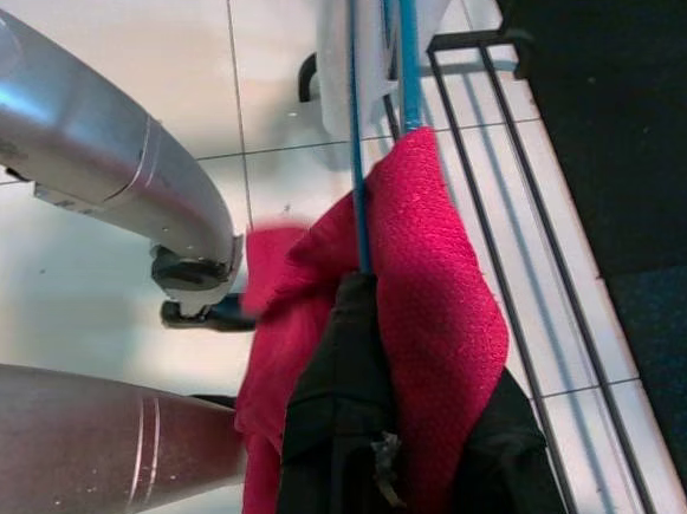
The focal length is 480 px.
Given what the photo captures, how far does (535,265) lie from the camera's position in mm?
842

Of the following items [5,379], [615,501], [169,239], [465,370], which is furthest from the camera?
[615,501]

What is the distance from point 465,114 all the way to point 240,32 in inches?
20.32

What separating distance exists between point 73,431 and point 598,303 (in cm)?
80.7

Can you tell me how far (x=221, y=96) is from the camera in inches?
37.99

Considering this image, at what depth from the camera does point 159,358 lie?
774 millimetres

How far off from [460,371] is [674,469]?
2.921 feet

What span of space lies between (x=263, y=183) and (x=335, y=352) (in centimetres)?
86.4

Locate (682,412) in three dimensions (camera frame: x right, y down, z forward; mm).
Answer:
(539, 247, 761)

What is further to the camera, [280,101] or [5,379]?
[280,101]

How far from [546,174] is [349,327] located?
93.3 cm

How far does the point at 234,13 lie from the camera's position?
1.048 metres

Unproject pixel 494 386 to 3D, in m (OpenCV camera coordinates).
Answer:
(0.020, 0.017, 0.063)

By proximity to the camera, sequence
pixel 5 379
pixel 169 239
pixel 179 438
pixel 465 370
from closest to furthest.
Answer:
pixel 465 370 < pixel 5 379 < pixel 179 438 < pixel 169 239

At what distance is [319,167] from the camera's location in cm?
91.2

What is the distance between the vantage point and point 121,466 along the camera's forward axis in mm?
298

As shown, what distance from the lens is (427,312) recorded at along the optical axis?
0.205ft

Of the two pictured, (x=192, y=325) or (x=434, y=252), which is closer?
(x=434, y=252)

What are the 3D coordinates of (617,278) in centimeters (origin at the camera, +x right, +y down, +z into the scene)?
(48.0, 3.7, 83.3)

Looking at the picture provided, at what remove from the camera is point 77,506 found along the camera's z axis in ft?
0.894

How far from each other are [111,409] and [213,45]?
90.4 centimetres

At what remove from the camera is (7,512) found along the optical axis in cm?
23.6

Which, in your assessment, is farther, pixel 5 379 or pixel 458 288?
pixel 5 379
